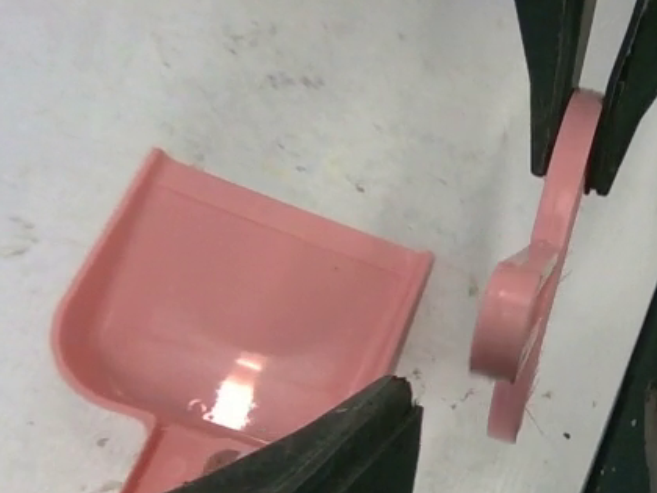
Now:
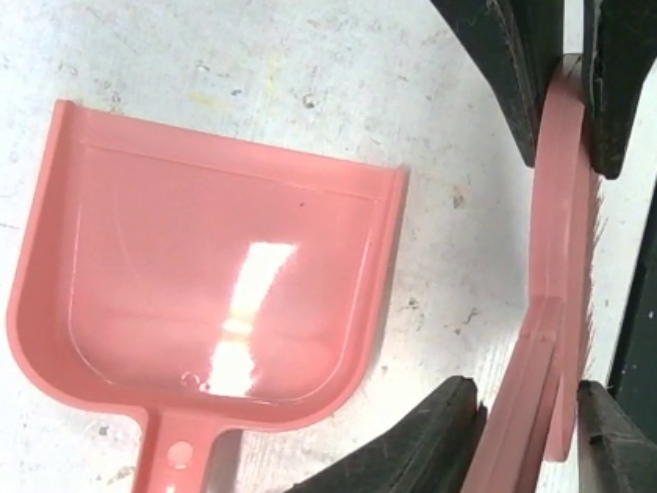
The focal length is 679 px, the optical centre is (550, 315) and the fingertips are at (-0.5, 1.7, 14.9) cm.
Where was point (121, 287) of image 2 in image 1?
[156, 311]
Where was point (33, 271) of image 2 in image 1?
[88, 282]
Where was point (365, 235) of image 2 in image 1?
[386, 304]
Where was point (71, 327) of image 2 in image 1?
[103, 338]
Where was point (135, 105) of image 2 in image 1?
[214, 165]
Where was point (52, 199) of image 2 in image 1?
[123, 225]
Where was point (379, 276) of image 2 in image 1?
[391, 342]
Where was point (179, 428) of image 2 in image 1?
[178, 443]
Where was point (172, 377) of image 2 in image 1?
[181, 402]
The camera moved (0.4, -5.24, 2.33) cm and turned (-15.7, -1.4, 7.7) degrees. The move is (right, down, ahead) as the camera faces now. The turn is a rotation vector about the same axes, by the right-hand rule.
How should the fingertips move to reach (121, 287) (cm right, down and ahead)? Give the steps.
Match in image 1: (156, 311)
Lens distortion: small
Without the rotation = (156, 311) rotated by (15.7, 1.4, -7.7) degrees = (157, 176)
Parallax in y = 176 - 287 = -111 px
Pixels from centre = 176 - 315 = -139 px
Depth = (focal length * move down - pixels from centre * move ahead) / parallax = (679 * (-5.24) - (-139) * 2.33) / (-111) = (-3557.96 - (-323.87)) / (-111) = -3234.09 / (-111) = 29.1 cm
Right of the camera ≈ -18.6 cm
Down from the camera ≈ -1.2 cm
Offset = (right, down, depth) - fingertips = (-18.6, -1.2, 29.1) - (-0.5, 1.7, 14.9) = (-18.1, -2.9, 14.2) cm
Would closing now pinch that exact spot? no
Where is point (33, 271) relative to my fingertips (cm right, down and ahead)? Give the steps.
Match in image 1: (88, 282)
Lens distortion: small
Without the rotation = (88, 282) rotated by (15.7, 1.4, -7.7) degrees = (82, 155)
Parallax in y = 155 - 271 = -116 px
Pixels from centre = 155 - 315 = -160 px
Depth = (focal length * move down - pixels from centre * move ahead) / parallax = (679 * (-5.24) - (-160) * 2.33) / (-116) = (-3557.96 - (-372.8)) / (-116) = -3185.16 / (-116) = 27.5 cm
Right of the camera ≈ -21.2 cm
Down from the camera ≈ -1.8 cm
Offset = (right, down, depth) - fingertips = (-21.2, -1.8, 27.5) - (-0.5, 1.7, 14.9) = (-20.7, -3.5, 12.6) cm
Would closing now pinch that exact spot? no
